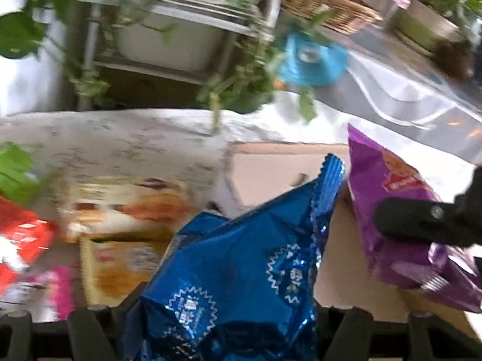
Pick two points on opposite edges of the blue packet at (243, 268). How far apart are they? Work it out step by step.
True size ~ 4.5 cm
Edges: (169, 257), (315, 279)
Size in the image = sqrt((315 - 169)**2 + (279 - 257)**2) = 148 px
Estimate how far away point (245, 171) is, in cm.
31.8
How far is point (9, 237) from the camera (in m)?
0.24
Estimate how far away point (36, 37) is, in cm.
26.9
